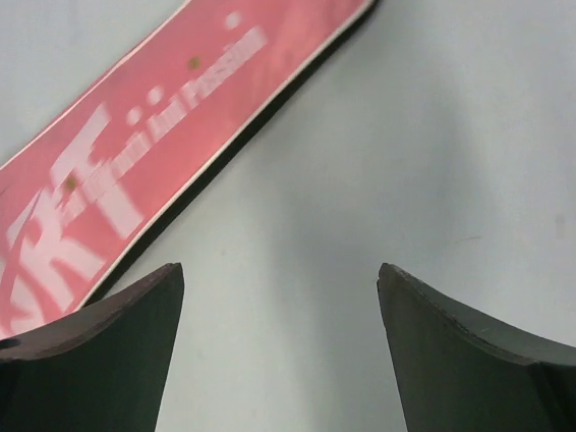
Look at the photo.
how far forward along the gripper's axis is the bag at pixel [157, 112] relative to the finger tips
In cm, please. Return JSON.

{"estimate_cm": 18.8}

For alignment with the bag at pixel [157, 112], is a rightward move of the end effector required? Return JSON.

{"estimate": false}

